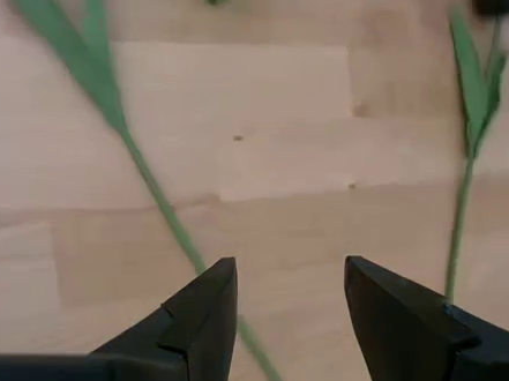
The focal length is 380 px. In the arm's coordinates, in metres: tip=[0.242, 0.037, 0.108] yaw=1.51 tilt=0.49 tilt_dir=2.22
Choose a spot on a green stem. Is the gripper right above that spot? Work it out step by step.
Green stem: at (165, 210)
Where the gripper would land: (196, 237)
Gap right in the picture ≈ -0.018 m
Gap up in the picture ≈ 0.016 m
Picture right, in the arm's axes = (cos(yaw), sin(yaw)) = (cos(1.51), sin(1.51)) = (0.061, 0.998)
Picture up, in the arm's axes = (-sin(yaw), cos(yaw)) = (-0.998, 0.061)
Move = gap right × picture right + gap up × picture up = -0.018 × (0.061, 0.998) + 0.016 × (-0.998, 0.061) = (-0.017, -0.017) m
Goal = tip + move = (0.242, 0.037) + (-0.017, -0.017) = (0.225, 0.020) m
Distance to move = √((-0.017)² + (-0.017)²) = 0.024 m
Lined up (within 0.02 m)? 0.024 ≥ 0.02, so no
